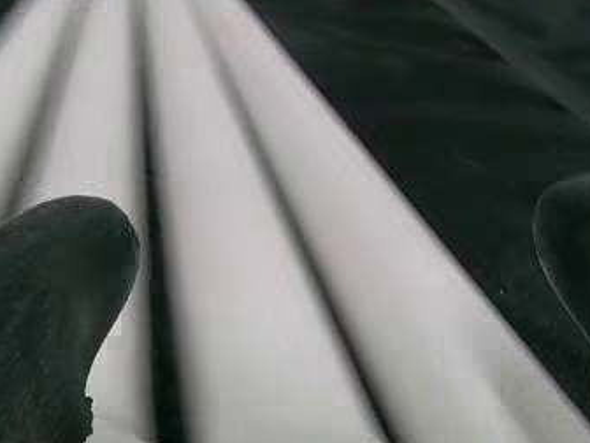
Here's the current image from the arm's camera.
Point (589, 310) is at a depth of 0.09 m.
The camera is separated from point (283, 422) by 0.13 m.
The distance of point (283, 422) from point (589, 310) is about 0.06 m.
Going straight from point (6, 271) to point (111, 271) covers 0.02 m.
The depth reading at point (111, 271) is 0.09 m.
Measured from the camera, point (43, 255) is 0.07 m away.
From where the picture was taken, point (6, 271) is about 0.07 m away.
